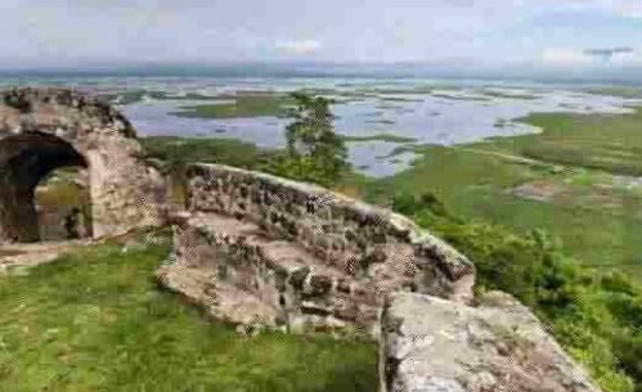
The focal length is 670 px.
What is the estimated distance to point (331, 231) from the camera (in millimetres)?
8078

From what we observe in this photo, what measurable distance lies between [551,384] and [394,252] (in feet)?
10.3

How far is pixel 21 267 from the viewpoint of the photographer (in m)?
11.0

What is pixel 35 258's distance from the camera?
37.5ft

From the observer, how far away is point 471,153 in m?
71.7

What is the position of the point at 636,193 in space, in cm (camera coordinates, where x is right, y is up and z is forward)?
(2594, 21, 5545)

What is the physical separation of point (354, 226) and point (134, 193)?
628 cm

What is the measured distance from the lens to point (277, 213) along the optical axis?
360 inches

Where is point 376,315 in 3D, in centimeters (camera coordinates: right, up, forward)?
(60, -131, 733)

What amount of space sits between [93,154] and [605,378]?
10.1m

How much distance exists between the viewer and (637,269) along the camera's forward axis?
37.1 m

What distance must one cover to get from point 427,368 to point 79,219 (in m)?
17.7

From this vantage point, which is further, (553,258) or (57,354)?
(553,258)

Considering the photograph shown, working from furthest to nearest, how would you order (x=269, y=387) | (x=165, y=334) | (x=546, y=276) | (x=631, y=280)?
(x=631, y=280)
(x=546, y=276)
(x=165, y=334)
(x=269, y=387)

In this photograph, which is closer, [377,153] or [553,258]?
[553,258]

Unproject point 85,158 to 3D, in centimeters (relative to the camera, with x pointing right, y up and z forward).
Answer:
(-439, 70, 1248)

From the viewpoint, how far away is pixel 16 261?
37.2 feet

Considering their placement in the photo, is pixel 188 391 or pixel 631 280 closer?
pixel 188 391

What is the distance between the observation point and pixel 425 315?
4.76 meters

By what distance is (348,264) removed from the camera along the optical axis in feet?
25.6

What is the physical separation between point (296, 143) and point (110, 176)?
33178 millimetres

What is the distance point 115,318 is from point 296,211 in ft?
8.83

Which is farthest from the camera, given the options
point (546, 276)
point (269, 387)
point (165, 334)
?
point (546, 276)
